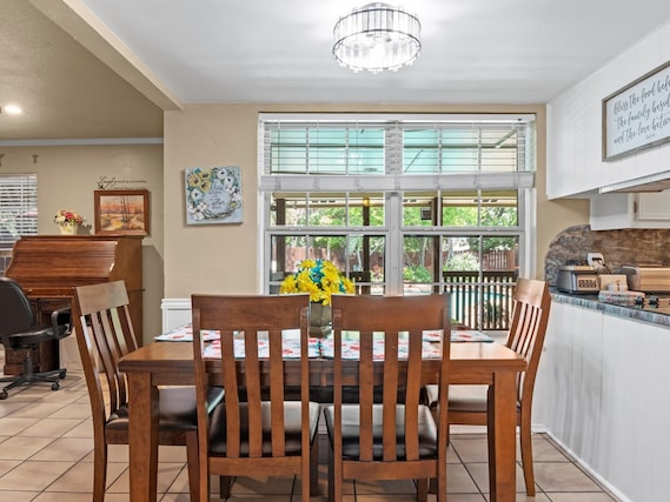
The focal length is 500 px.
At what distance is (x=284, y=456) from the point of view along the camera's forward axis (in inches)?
74.2

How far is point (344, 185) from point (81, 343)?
2271 millimetres

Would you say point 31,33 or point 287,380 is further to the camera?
point 31,33

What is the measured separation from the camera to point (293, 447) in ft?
6.25

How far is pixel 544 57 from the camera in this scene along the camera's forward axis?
2859mm

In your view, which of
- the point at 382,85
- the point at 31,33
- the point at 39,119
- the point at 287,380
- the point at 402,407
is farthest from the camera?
the point at 39,119

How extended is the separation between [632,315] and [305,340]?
164 centimetres

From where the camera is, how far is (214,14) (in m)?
2.35

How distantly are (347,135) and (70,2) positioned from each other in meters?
2.18

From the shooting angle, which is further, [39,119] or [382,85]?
[39,119]

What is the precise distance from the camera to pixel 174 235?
3772 millimetres

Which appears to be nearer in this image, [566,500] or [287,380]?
[287,380]

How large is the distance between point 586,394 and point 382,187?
1960 mm

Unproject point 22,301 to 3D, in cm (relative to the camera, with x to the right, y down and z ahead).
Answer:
(-257, 42, 408)

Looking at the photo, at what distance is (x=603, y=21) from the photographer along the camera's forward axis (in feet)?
7.93

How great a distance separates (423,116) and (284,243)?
144cm

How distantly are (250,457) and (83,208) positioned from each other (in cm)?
459

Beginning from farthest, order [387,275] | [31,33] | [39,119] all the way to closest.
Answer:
[39,119] > [387,275] > [31,33]

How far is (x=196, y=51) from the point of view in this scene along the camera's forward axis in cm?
277

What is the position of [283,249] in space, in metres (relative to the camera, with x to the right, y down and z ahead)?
(-0.41, -0.01, 3.94)

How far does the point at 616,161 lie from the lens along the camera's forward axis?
9.37 ft

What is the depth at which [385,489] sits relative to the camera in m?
2.54

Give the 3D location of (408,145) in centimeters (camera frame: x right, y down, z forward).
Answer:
(57, -83, 390)
